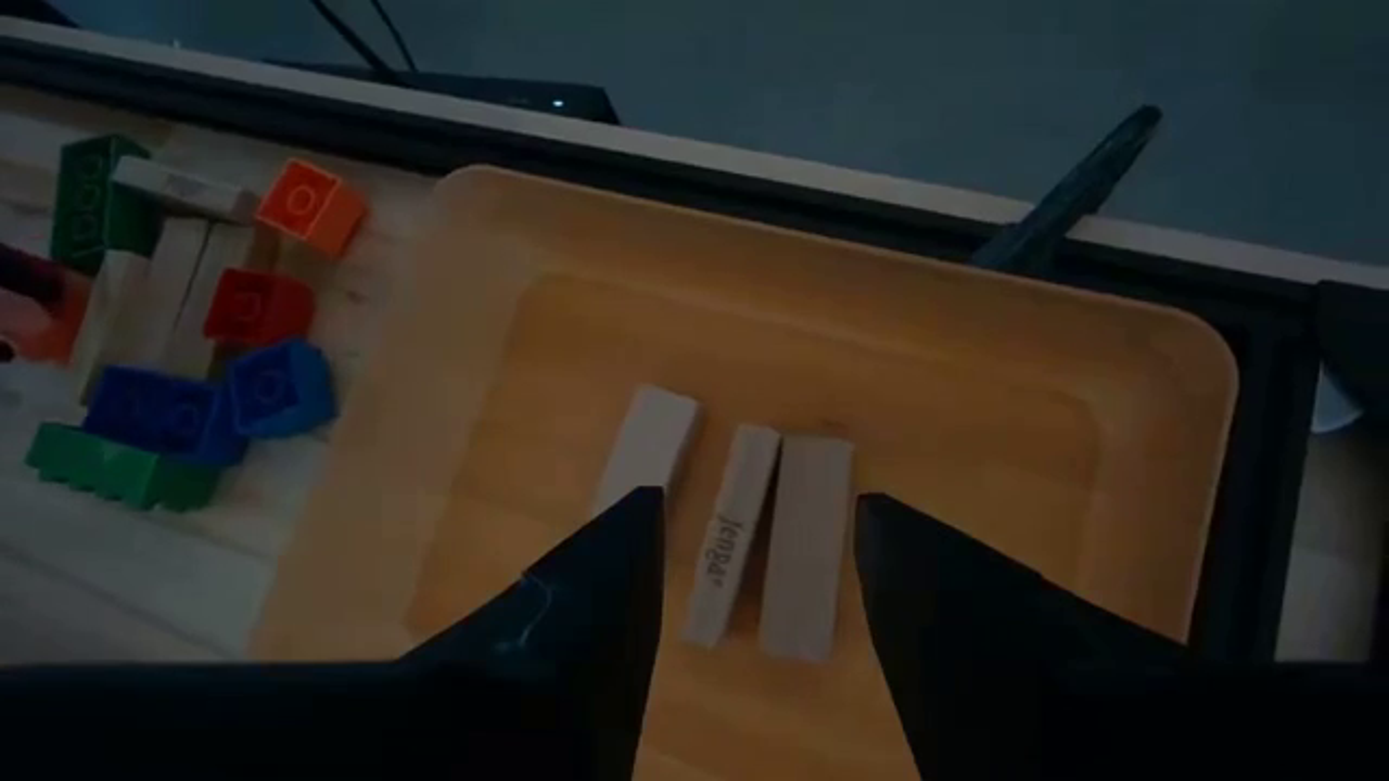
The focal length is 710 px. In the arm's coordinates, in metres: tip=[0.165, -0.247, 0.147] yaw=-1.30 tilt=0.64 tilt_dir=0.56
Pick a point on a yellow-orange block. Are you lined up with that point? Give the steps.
Yellow-orange block: at (311, 207)
Going straight down, the gripper lands at: (819, 549)
Offset right in the image ≈ -0.214 m
Offset up in the image ≈ 0.148 m
Image right, in the arm's axes = (cos(yaw), sin(yaw)) = (cos(-1.30), sin(-1.30)) = (0.267, -0.964)
Image up, in the arm's axes = (-sin(yaw), cos(yaw)) = (0.964, 0.267)
Move = offset right · image right + offset up · image up = -0.214 · (0.267, -0.964) + 0.148 · (0.964, 0.267) = (0.086, 0.246) m
New position = tip + move = (0.165, -0.247) + (0.086, 0.246) = (0.251, -0.001) m
Distance to move = √(0.086² + 0.246²) = 0.261 m
Lined up (within 0.02 m)? 0.261 ≥ 0.02, so no
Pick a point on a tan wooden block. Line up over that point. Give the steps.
Tan wooden block: at (797, 593)
Going straight down, the gripper lands at: (819, 549)
Offset right in the image ≈ -0.007 m
Offset up in the image ≈ -0.015 m
Image right, in the arm's axes = (cos(yaw), sin(yaw)) = (cos(-1.30), sin(-1.30)) = (0.267, -0.964)
Image up, in the arm's axes = (-sin(yaw), cos(yaw)) = (0.964, 0.267)
Move = offset right · image right + offset up · image up = -0.007 · (0.267, -0.964) + (-0.015) · (0.964, 0.267) = (-0.016, 0.003) m
New position = tip + move = (0.165, -0.247) + (-0.016, 0.003) = (0.149, -0.244) m
Distance to move = √((-0.016)² + 0.003²) = 0.016 m
Lined up to begin with (within 0.02 m)? 0.016 < 0.02, so yes
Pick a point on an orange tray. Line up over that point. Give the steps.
Orange tray: at (1029, 398)
Going straight down, the gripper lands at: (819, 549)
Offset right in the image ≈ 0.077 m
Offset up in the image ≈ 0.053 m
Image right, in the arm's axes = (cos(yaw), sin(yaw)) = (cos(-1.30), sin(-1.30)) = (0.267, -0.964)
Image up, in the arm's axes = (-sin(yaw), cos(yaw)) = (0.964, 0.267)
Move = offset right · image right + offset up · image up = 0.077 · (0.267, -0.964) + 0.053 · (0.964, 0.267) = (0.072, -0.060) m
New position = tip + move = (0.165, -0.247) + (0.072, -0.060) = (0.237, -0.307) m
Distance to move = √(0.072² + (-0.060)²) = 0.094 m
Lined up to begin with (within 0.02 m)? 0.094 ≥ 0.02, so no
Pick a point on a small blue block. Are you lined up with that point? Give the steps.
Small blue block: at (276, 376)
Going straight down, the gripper lands at: (819, 549)
Offset right in the image ≈ -0.218 m
Offset up in the image ≈ 0.071 m
Image right, in the arm's axes = (cos(yaw), sin(yaw)) = (cos(-1.30), sin(-1.30)) = (0.267, -0.964)
Image up, in the arm's axes = (-sin(yaw), cos(yaw)) = (0.964, 0.267)
Move = offset right · image right + offset up · image up = -0.218 · (0.267, -0.964) + 0.071 · (0.964, 0.267) = (0.010, 0.229) m
New position = tip + move = (0.165, -0.247) + (0.010, 0.229) = (0.175, -0.018) m
Distance to move = √(0.010² + 0.229²) = 0.229 m
Lined up (within 0.02 m)? 0.229 ≥ 0.02, so no
